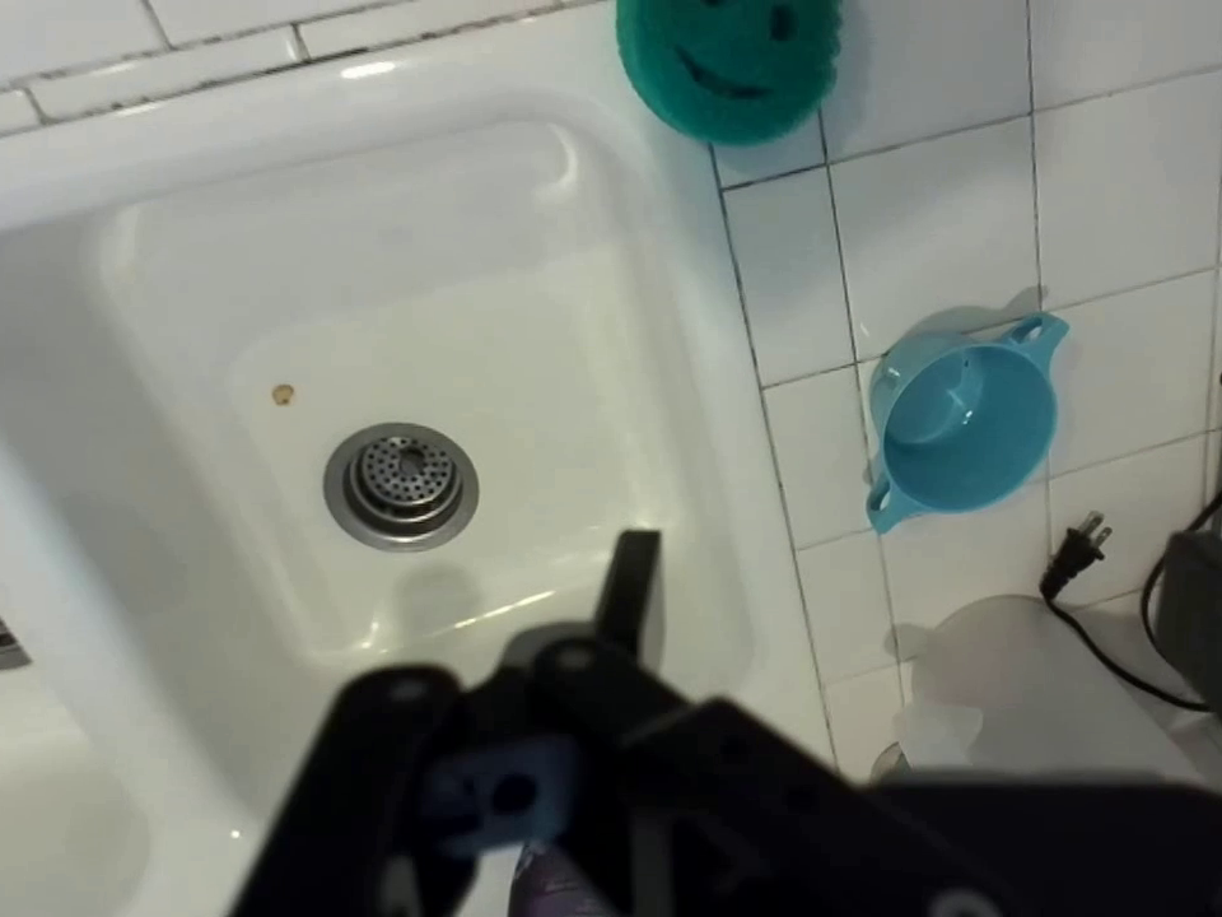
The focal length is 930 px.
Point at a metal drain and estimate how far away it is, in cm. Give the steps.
Pixel: (401, 475)
Edges: (325, 487), (477, 487)
Size in the image = 477 - 325 = 152 px
True size ~ 11.1 cm
Depth = focal length * true size / size in the image = 930 * 11.1 / 152 = 67.9 cm
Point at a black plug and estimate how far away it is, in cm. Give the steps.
Pixel: (1080, 545)
Edges: (1040, 581), (1106, 527)
Size in the image = sqrt((1106 - 1040)**2 + (581 - 527)**2) = 85 px
True size ~ 5.7 cm
Depth = focal length * true size / size in the image = 930 * 5.7 / 85 = 62.4 cm
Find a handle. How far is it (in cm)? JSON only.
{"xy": [1040, 329], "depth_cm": 47.6}
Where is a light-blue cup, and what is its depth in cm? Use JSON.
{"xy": [961, 392], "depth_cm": 54.1}
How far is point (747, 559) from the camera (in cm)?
57.6
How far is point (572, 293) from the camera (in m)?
0.672
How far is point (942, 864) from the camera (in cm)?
7.4
